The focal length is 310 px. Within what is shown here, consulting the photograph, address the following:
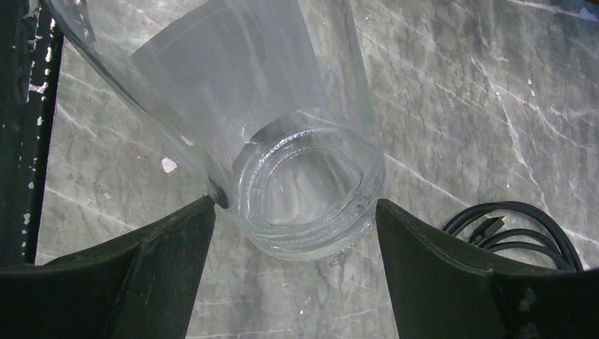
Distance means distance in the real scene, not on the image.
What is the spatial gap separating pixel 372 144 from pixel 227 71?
0.387 feet

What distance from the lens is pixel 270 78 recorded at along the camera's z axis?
0.205m

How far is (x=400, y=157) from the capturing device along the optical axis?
24.1 centimetres

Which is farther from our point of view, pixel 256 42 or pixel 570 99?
pixel 570 99

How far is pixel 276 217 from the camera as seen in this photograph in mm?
194

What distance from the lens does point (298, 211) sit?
7.67 inches

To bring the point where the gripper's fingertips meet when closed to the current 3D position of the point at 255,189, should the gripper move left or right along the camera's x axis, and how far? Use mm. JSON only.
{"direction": "left", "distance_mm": 26}

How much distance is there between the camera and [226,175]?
0.648 feet

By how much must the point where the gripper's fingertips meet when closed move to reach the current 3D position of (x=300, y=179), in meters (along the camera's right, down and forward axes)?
(0.003, -0.011, 0.050)

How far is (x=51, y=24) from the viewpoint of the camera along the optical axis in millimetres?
195

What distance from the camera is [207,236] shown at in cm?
13.8

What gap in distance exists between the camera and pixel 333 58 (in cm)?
23.1

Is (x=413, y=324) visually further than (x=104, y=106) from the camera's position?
No

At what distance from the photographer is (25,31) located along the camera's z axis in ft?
0.629

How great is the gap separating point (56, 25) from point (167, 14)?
0.069 metres

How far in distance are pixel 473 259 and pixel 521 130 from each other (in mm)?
246

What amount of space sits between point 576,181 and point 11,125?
0.439 m

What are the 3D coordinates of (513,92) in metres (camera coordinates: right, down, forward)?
(0.181, -0.066, 0.264)

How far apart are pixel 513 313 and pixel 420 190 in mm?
199

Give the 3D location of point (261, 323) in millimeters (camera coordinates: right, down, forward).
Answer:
(-31, 110, 217)

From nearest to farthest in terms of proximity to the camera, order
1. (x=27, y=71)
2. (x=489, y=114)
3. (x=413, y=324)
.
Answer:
(x=413, y=324)
(x=27, y=71)
(x=489, y=114)

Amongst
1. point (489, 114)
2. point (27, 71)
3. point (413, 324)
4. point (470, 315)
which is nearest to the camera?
point (470, 315)

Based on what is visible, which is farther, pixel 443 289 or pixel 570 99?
pixel 570 99

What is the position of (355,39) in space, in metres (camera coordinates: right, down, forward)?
(0.039, -0.099, 0.236)

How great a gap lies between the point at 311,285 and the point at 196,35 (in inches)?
7.47

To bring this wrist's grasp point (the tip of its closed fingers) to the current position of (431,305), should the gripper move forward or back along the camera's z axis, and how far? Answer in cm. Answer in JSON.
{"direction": "back", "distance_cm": 6.8}

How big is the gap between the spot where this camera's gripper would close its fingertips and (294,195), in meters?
0.047
